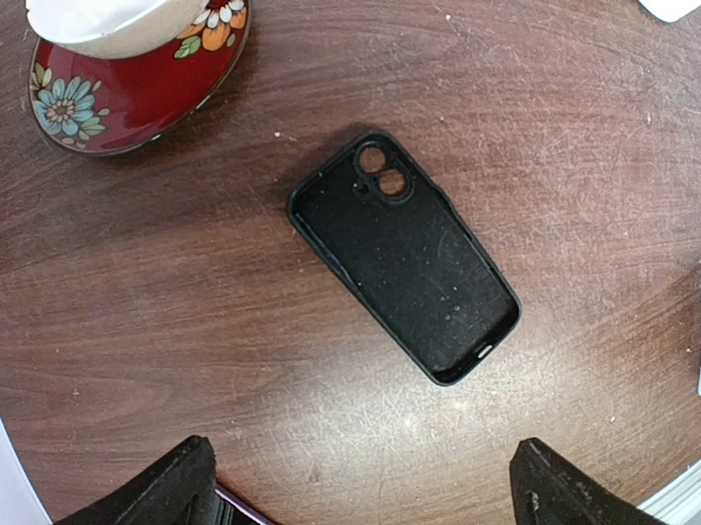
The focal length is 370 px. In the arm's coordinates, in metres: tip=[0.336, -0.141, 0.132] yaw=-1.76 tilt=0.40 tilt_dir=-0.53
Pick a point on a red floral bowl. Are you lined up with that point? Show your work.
Red floral bowl: at (99, 106)
Where the gripper would land: (334, 353)
Gap right in the image ≈ -0.149 m
Gap up in the image ≈ 0.153 m
Image right, in the arm's axes = (cos(yaw), sin(yaw)) = (cos(-1.76), sin(-1.76)) = (-0.188, -0.982)
Image up, in the arm's axes = (-sin(yaw), cos(yaw)) = (0.982, -0.188)
Move = gap right × image right + gap up × image up = -0.149 × (-0.188, -0.982) + 0.153 × (0.982, -0.188) = (0.178, 0.118) m
Goal = tip + move = (0.336, -0.141) + (0.178, 0.118) = (0.514, -0.023) m
Distance to move = √(0.178² + 0.118²) = 0.214 m
Lined up (within 0.02 m)? 0.214 ≥ 0.02, so no
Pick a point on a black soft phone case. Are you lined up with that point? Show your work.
Black soft phone case: at (402, 251)
Where the gripper would land: (334, 353)
Gap right in the image ≈ 0.039 m
Gap up in the image ≈ 0.060 m
Image right, in the arm's axes = (cos(yaw), sin(yaw)) = (cos(-1.76), sin(-1.76)) = (-0.188, -0.982)
Image up, in the arm's axes = (-sin(yaw), cos(yaw)) = (0.982, -0.188)
Move = gap right × image right + gap up × image up = 0.039 × (-0.188, -0.982) + 0.060 × (0.982, -0.188) = (0.052, -0.050) m
Goal = tip + move = (0.336, -0.141) + (0.052, -0.050) = (0.388, -0.191) m
Distance to move = √(0.052² + (-0.050)²) = 0.072 m
Lined up (within 0.02 m)? 0.072 ≥ 0.02, so no
